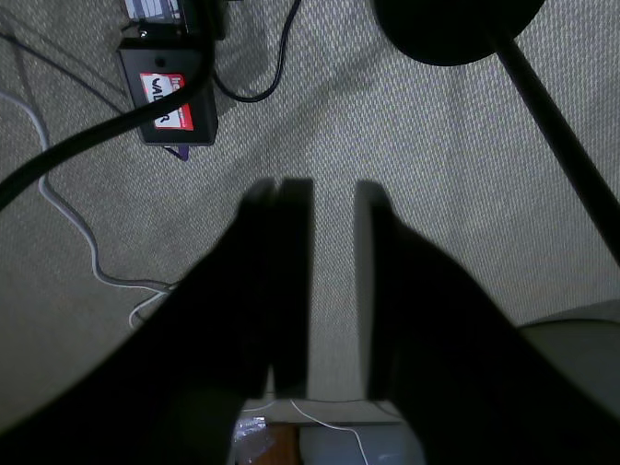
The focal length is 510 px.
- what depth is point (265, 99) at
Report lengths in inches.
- 27.8 in or so.
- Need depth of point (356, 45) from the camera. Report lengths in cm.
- Maybe 65.4 cm.
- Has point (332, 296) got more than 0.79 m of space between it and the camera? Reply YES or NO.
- YES.
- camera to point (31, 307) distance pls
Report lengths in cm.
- Around 101.5 cm.
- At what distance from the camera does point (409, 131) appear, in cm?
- The camera is 74.5 cm from point (409, 131).
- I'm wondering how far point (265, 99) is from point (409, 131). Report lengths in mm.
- 213 mm or so.
